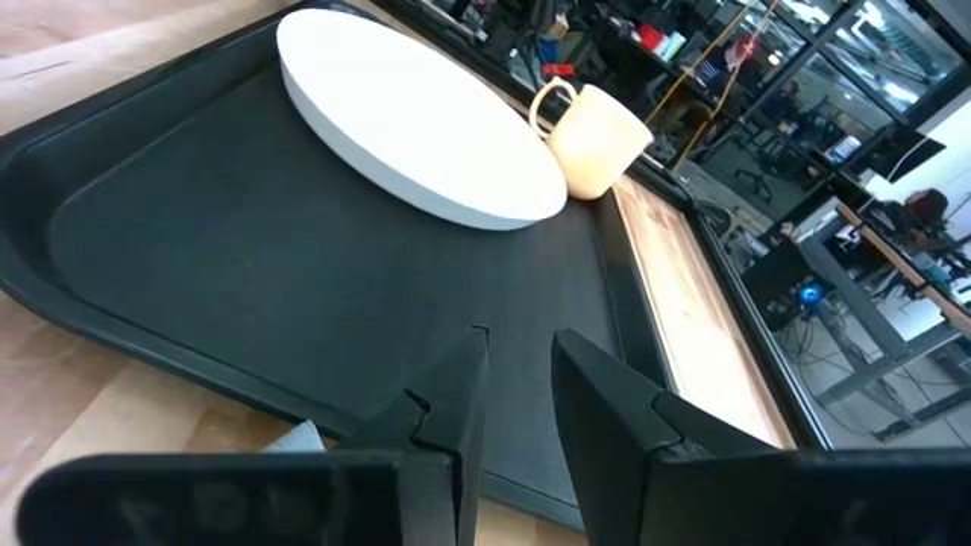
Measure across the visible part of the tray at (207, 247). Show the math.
True size: about 35.5 cm
Edge pixels: (47, 117), (661, 367)
Size in pixels = sqrt((661 - 47)^2 + (367 - 117)^2) = 663 px
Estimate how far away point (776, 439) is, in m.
0.408
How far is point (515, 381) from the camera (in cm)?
27.8
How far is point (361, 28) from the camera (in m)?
0.442
